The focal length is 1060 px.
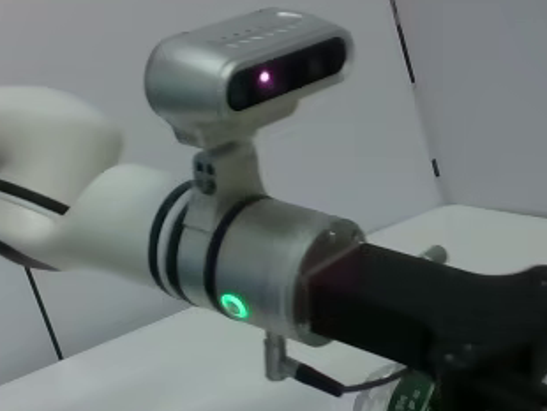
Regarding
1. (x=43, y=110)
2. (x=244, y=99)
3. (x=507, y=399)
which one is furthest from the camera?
(x=43, y=110)

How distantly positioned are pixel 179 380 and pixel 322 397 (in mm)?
151

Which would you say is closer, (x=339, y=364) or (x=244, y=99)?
(x=244, y=99)

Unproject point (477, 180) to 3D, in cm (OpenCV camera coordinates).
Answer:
(19.7, -2.4, 103.3)

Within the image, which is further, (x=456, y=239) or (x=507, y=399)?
(x=456, y=239)

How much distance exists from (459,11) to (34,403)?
0.499m

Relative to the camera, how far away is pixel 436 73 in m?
1.032

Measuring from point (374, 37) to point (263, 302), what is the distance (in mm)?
635

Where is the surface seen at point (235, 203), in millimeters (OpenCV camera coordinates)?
(-17, -1, 483)

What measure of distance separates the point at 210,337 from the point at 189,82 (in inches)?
18.81

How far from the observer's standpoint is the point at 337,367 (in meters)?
0.741

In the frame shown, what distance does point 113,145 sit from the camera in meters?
0.562

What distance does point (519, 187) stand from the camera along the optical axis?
972 millimetres

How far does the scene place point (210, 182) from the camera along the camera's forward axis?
478 millimetres

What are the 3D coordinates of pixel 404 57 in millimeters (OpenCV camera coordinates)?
(131, -147, 1071)

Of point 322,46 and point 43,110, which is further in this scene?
point 43,110

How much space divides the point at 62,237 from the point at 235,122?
13.6cm

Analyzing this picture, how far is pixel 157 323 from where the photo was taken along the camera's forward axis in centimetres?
97.4

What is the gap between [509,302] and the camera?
0.423 meters

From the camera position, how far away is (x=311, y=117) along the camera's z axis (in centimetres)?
104.1

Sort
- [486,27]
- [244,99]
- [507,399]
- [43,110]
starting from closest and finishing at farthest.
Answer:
[507,399] → [244,99] → [43,110] → [486,27]

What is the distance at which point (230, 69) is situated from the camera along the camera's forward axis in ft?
1.414
